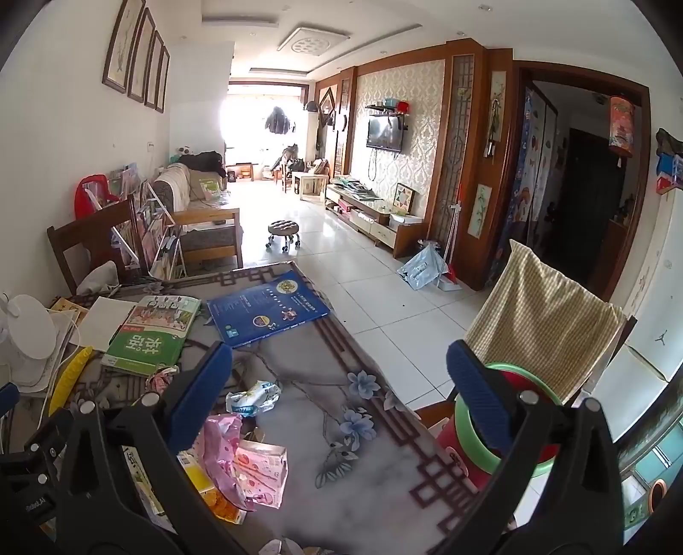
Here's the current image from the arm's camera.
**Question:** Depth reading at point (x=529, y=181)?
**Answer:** Point (x=529, y=181) is at a depth of 2.02 m.

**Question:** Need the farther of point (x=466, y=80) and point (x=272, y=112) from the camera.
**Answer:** Between point (x=466, y=80) and point (x=272, y=112), the one lying at greater depth is point (x=272, y=112).

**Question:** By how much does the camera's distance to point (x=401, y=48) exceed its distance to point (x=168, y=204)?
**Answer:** The difference in camera distance, point (x=401, y=48) minus point (x=168, y=204), is 0.58 m.

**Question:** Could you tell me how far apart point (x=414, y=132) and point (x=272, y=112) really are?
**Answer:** Straight-line distance, point (x=414, y=132) to point (x=272, y=112): 3.20 m.

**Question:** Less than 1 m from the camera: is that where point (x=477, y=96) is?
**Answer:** nope

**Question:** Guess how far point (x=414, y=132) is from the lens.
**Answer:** The estimated depth of point (x=414, y=132) from the camera is 2.60 m.

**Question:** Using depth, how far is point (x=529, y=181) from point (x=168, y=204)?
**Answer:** The segment joining point (x=529, y=181) and point (x=168, y=204) has a length of 3.26 m.

